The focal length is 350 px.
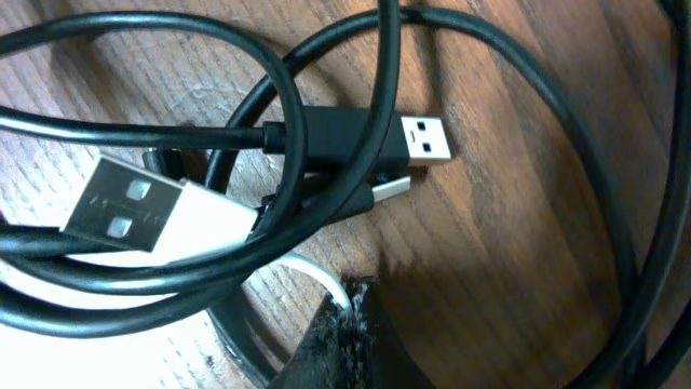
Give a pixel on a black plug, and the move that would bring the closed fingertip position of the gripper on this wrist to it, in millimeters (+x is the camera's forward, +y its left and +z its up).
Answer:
(323,129), offset (-15, 4, 49)

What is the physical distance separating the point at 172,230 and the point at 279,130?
0.030 metres

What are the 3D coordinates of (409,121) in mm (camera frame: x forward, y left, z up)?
(89, -17, 18)

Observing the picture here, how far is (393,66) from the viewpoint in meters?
0.069

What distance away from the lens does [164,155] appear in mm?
90

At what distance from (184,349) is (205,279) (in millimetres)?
54

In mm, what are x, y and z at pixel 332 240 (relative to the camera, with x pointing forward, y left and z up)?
(98, 3, -13)

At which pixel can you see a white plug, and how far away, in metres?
(162, 211), 0.064 metres

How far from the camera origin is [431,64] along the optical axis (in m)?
0.093

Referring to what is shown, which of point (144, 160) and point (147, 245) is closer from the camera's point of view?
point (147, 245)

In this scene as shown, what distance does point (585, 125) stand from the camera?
92 millimetres

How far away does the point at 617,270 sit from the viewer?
0.095 meters

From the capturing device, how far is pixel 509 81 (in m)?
0.093

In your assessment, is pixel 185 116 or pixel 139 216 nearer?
pixel 139 216

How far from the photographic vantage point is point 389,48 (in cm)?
6.9

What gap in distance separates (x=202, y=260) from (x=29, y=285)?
0.070 m

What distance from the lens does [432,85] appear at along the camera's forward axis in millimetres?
94

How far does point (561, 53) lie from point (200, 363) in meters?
0.132
